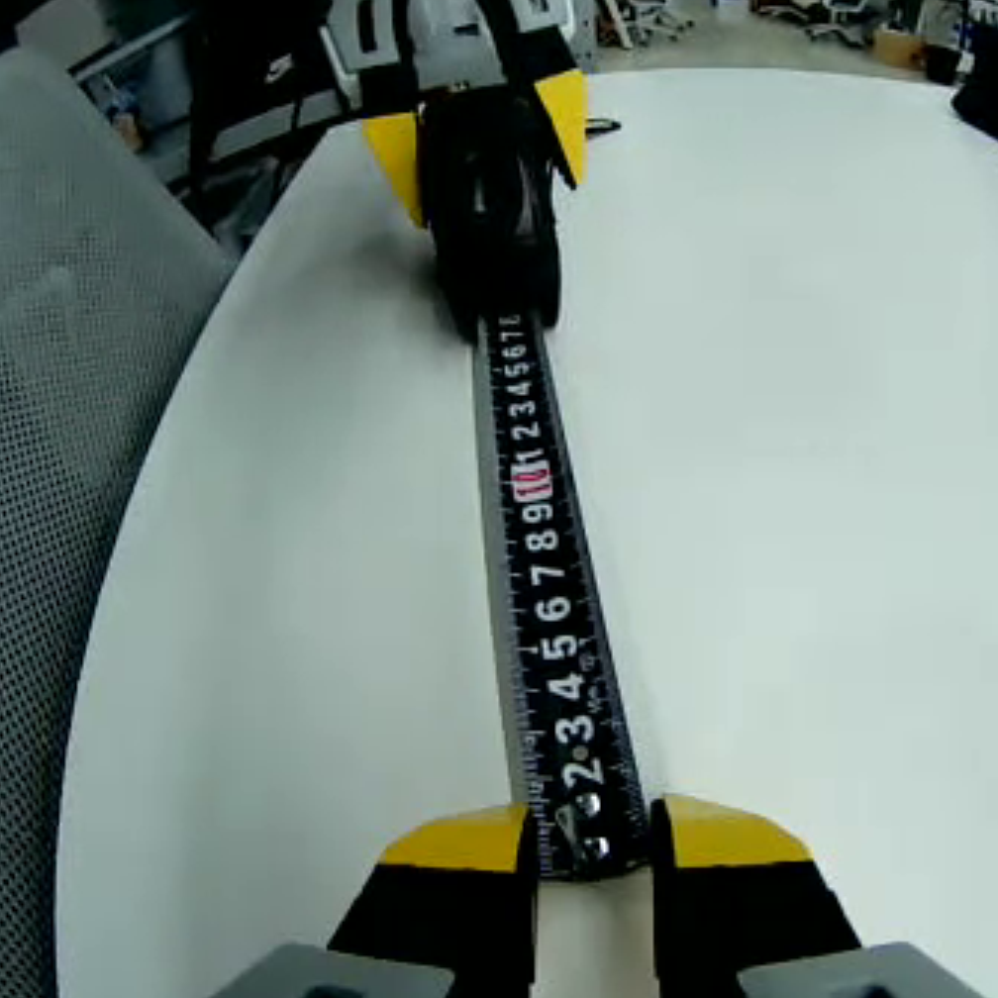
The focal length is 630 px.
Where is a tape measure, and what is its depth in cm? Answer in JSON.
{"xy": [548, 619], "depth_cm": 14.4}
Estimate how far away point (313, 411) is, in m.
0.218
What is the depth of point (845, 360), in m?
0.211
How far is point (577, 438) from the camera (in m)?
0.196
